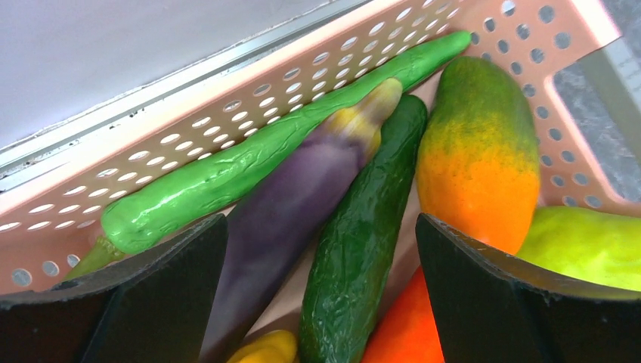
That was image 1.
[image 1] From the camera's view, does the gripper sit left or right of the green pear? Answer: left
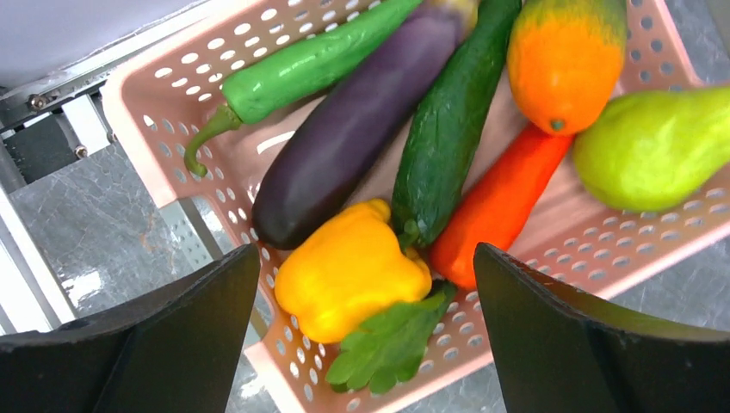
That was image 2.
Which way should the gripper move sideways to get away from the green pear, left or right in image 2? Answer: left
